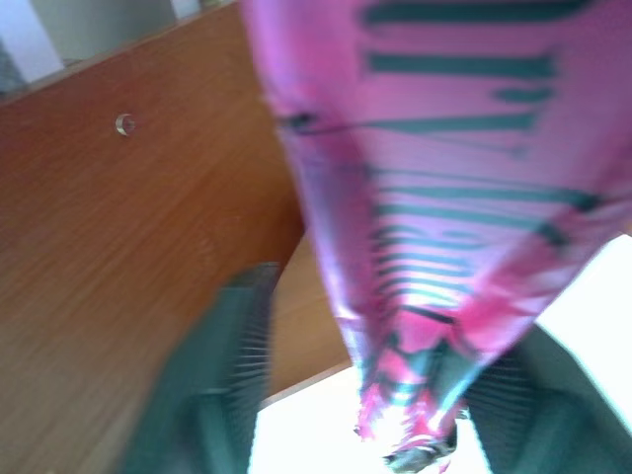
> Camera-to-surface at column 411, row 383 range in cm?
7.1 centimeters
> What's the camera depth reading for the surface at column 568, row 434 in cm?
6.0 centimeters
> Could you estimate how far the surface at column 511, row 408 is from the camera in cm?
6.6 centimeters
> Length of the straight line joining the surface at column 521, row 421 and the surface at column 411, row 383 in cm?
1.9 centimeters
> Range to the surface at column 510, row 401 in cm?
6.6 centimeters
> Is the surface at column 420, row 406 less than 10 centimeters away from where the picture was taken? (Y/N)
Y
